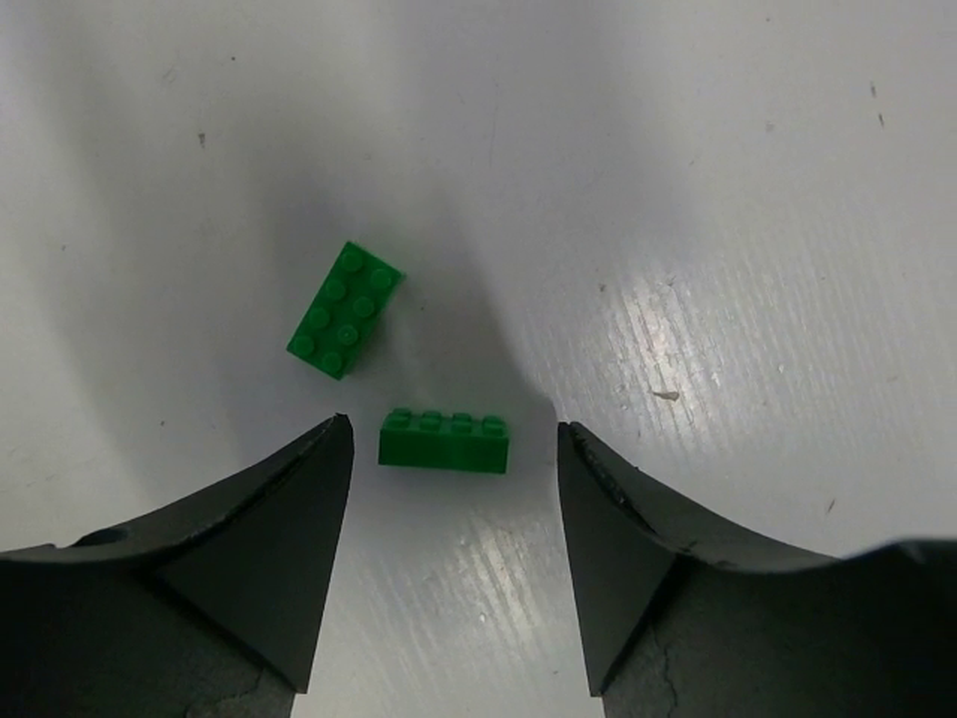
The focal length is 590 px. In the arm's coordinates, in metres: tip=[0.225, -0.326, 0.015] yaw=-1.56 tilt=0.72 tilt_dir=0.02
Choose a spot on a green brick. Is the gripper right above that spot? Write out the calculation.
Green brick: at (331, 337)
Spot straight below the gripper: (453, 432)
Offset right in the picture: about -0.031 m
Offset up in the picture: about 0.023 m
Picture right, in the arm's axes = (cos(yaw), sin(yaw)) = (cos(-1.56), sin(-1.56)) = (0.011, -1.000)
Picture up, in the arm's axes = (-sin(yaw), cos(yaw)) = (1.000, 0.011)
Move = offset right * picture right + offset up * picture up = -0.031 * (0.011, -1.000) + 0.023 * (1.000, 0.011) = (0.023, 0.031) m
New position = tip + move = (0.225, -0.326) + (0.023, 0.031) = (0.248, -0.295) m
Length of the move = sqrt(0.023^2 + 0.031^2) = 0.039 m
Lined up (within 0.02 m)? 0.039 >= 0.02, so no
